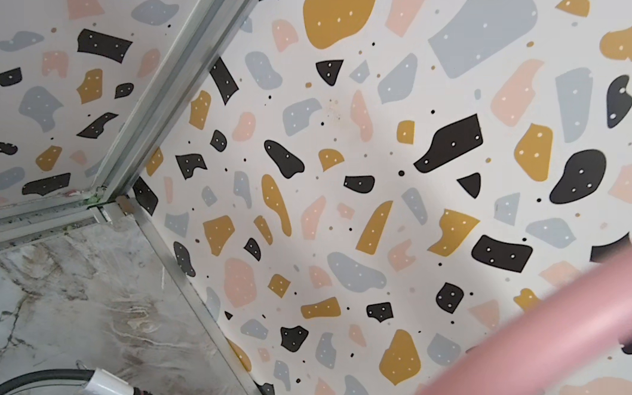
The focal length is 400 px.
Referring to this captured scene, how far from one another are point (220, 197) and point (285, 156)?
0.10 meters

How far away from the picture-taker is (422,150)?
0.37m

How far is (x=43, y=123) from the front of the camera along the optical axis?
1.266ft

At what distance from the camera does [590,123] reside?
1.060 feet

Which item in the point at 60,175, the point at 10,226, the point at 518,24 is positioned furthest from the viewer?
the point at 60,175

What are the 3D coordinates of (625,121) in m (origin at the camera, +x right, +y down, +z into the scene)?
(0.217, -0.047, 0.315)

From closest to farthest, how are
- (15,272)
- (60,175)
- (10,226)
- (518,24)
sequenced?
(518,24) < (15,272) < (10,226) < (60,175)

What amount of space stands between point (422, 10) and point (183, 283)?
0.39 metres

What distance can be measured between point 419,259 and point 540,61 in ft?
0.57

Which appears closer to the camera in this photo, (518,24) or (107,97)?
(518,24)

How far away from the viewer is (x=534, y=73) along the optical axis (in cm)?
33.2

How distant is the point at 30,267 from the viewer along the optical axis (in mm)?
370

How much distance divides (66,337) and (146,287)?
105 mm

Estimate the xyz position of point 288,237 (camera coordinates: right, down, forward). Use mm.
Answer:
(-32, 45, 448)

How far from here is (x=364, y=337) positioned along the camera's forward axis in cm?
43.2

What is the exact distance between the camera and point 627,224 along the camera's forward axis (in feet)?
1.06

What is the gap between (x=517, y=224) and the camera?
35.3 cm

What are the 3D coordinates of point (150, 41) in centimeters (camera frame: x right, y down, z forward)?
(-16.2, -13.8, 40.4)

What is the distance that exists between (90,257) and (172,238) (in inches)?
4.57

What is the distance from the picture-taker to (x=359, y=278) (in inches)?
16.61

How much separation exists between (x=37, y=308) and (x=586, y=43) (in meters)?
0.49

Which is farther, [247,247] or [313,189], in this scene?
[247,247]

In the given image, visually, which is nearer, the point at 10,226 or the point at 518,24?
the point at 518,24
